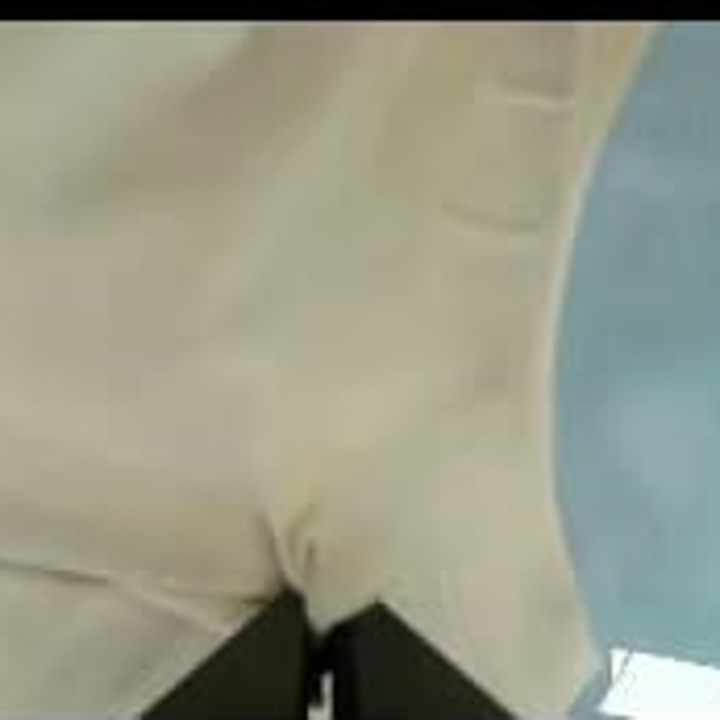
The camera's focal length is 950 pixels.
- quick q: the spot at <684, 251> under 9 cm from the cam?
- nope
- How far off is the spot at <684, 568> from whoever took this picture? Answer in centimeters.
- 20.1 cm
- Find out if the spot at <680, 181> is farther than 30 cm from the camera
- nope
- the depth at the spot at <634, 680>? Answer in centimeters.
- 21.5 cm
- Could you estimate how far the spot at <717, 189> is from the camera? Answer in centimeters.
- 17.1 cm
